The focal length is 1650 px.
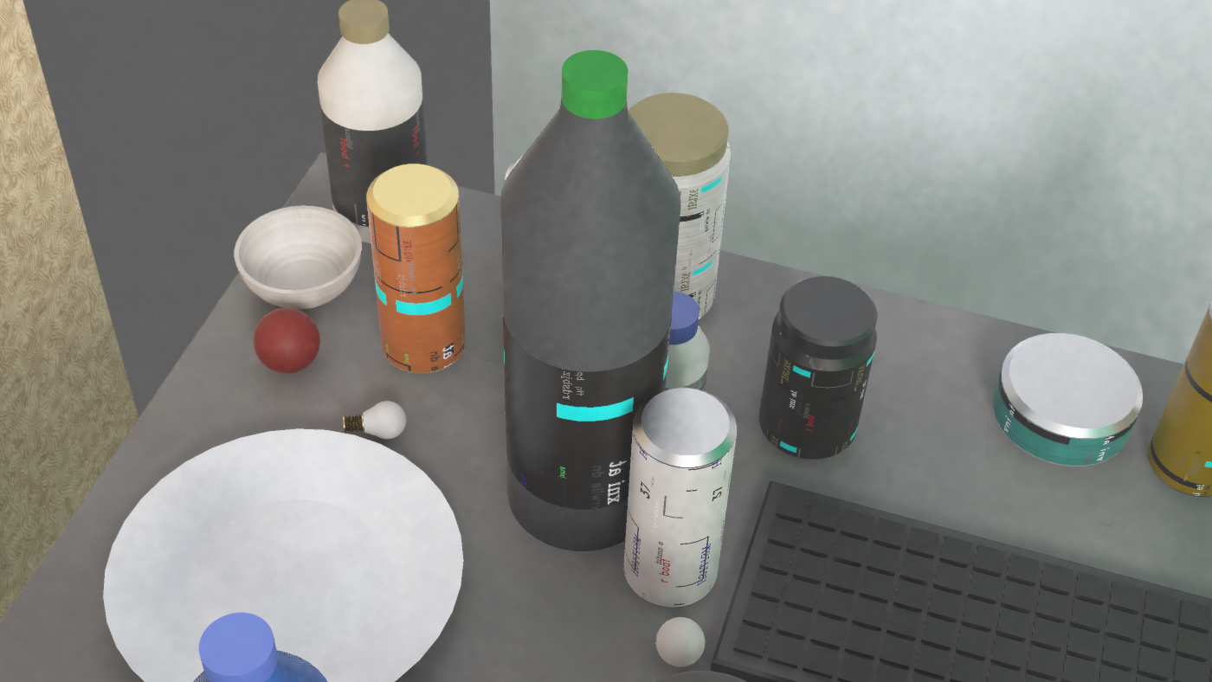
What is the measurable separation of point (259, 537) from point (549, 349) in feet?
0.759

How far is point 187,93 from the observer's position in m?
2.516

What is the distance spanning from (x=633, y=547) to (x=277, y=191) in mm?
1590

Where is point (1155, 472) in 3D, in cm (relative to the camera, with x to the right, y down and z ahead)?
(33.0, 7.9, 98.9)

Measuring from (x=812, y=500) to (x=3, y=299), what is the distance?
658mm

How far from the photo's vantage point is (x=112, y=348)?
1.435 metres

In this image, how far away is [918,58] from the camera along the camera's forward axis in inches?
54.78

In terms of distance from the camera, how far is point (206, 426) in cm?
99.8

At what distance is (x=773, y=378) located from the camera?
3.150 ft

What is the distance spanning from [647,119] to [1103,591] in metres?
0.375

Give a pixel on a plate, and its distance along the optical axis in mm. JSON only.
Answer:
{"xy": [287, 556], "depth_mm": 930}

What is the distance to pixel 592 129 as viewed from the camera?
0.750 m

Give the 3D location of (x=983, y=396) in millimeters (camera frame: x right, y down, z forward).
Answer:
(237, 35, 1033)

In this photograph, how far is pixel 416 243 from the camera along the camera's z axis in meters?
0.944

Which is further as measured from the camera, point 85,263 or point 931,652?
point 85,263

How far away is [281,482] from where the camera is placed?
0.960m

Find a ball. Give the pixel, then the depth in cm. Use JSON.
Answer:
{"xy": [286, 340], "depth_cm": 100.0}

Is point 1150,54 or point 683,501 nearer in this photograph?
point 683,501

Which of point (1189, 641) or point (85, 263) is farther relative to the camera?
point (85, 263)
